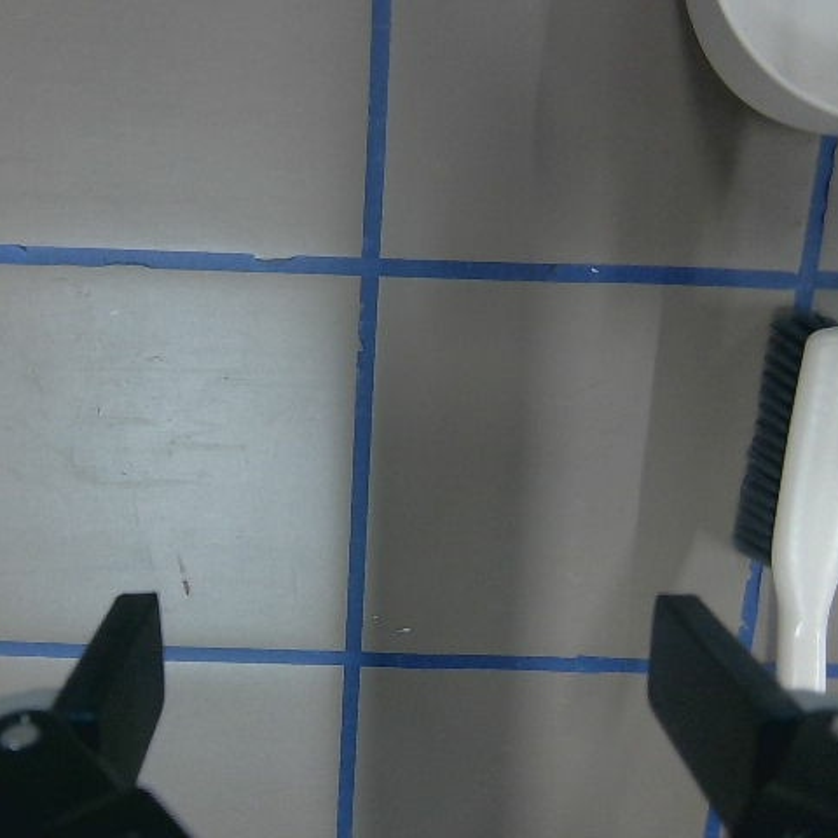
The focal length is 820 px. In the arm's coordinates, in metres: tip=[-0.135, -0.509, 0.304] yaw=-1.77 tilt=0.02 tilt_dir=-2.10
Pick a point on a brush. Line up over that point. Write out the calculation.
Brush: at (800, 487)
Where the gripper would land: (367, 370)
Error right in the picture ≈ 0.220 m
Error up in the picture ≈ -0.057 m
Picture right, in the arm's axes = (cos(yaw), sin(yaw)) = (cos(-1.77), sin(-1.77)) = (-0.198, -0.980)
Picture up, in the arm's axes = (-sin(yaw), cos(yaw)) = (0.980, -0.198)
Move = error right * picture right + error up * picture up = 0.220 * (-0.198, -0.980) + (-0.057) * (0.980, -0.198) = (-0.099, -0.204) m
Target = tip + move = (-0.135, -0.509) + (-0.099, -0.204) = (-0.234, -0.713) m
Length of the move = sqrt((-0.099)^2 + (-0.204)^2) = 0.227 m
Lined up before the move (within 0.02 m)? 0.227 >= 0.02, so no
